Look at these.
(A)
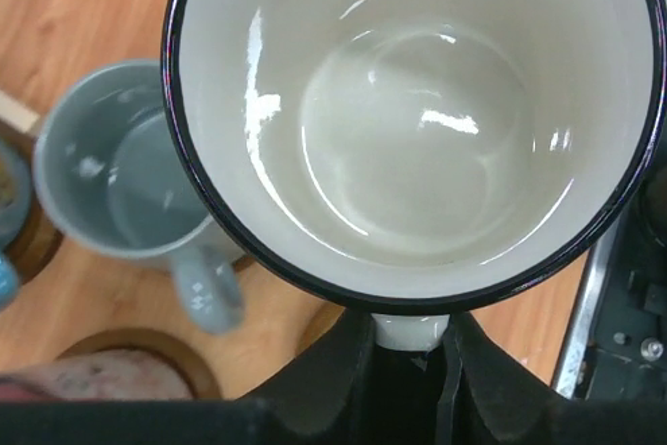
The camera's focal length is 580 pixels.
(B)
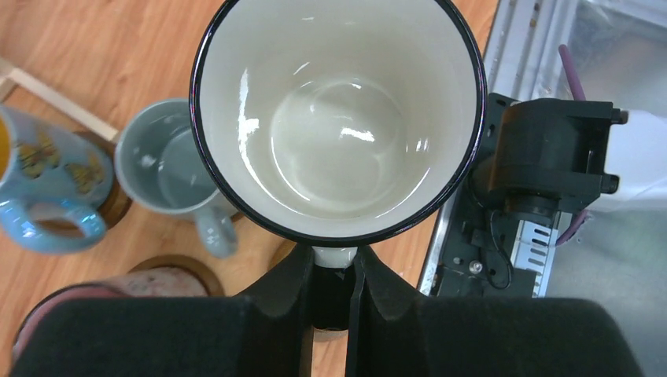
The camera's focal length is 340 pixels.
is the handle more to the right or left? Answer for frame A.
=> Left.
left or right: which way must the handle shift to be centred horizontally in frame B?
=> Right.
